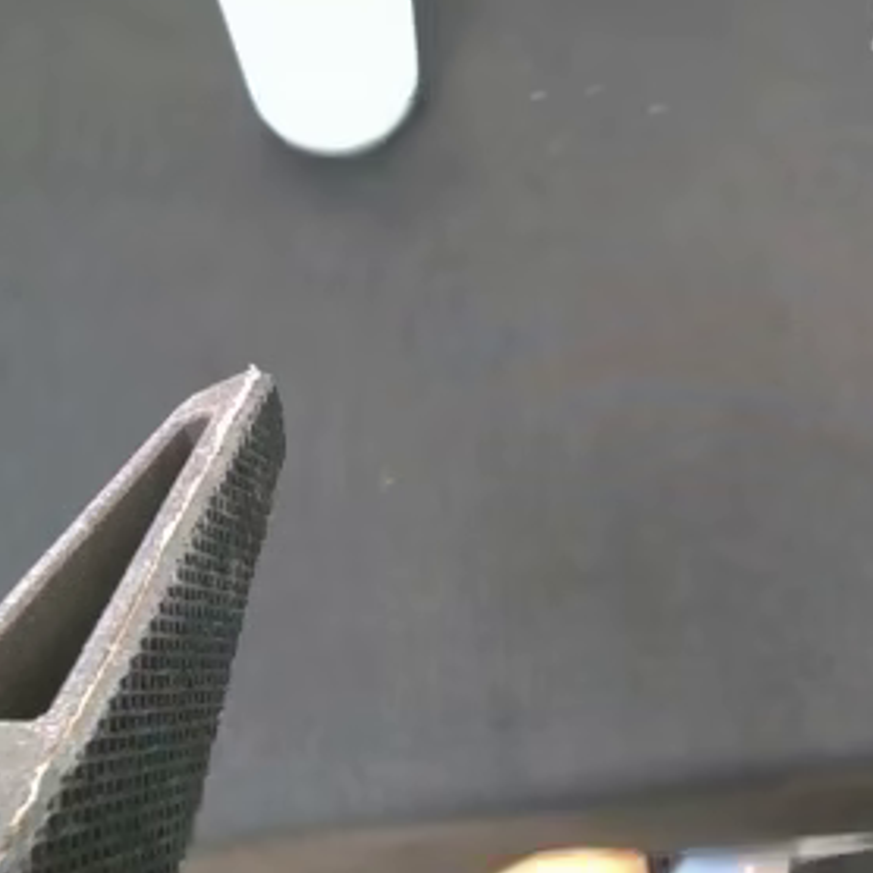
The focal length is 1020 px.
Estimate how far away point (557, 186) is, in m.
0.394
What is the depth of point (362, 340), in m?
0.358
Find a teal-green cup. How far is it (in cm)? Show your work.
Pixel: (312, 20)
Edges: (229, 31), (413, 15)
Size in the image = √((413 - 229)² + (31 - 15)²) = 185 px
Actual size ≈ 6.4 cm
Depth = focal length · actual size / size in the image = 1020 · 6.4 / 185 = 35.3 cm
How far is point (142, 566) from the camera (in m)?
0.092
